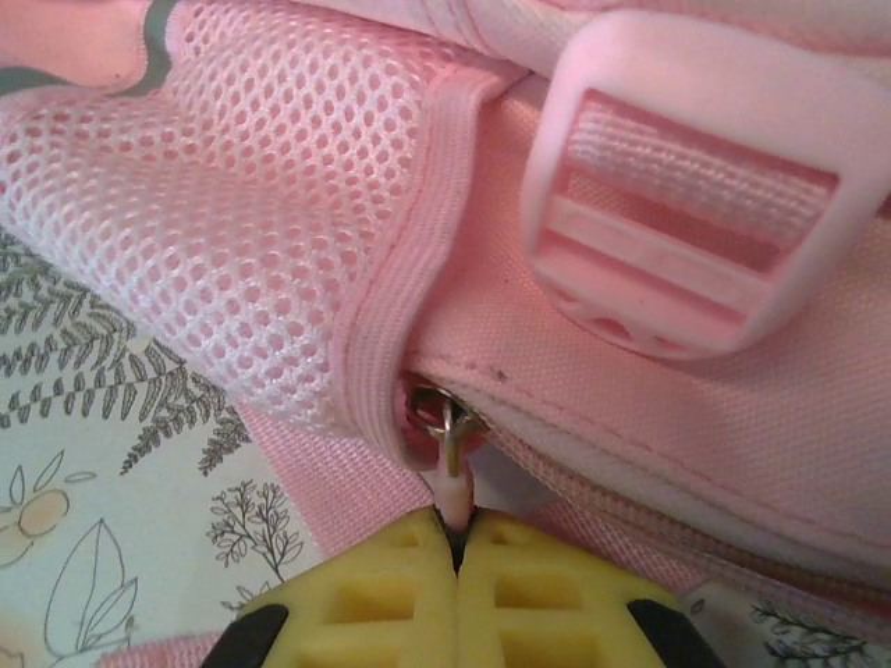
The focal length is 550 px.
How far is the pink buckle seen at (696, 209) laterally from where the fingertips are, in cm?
For the pink buckle seen at (696, 209): 2.4 cm right.
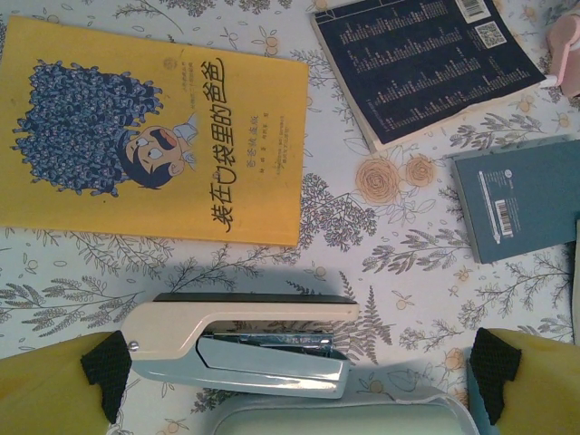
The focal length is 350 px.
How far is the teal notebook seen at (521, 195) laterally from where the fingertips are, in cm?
For the teal notebook seen at (521, 195): 20.0 cm right.
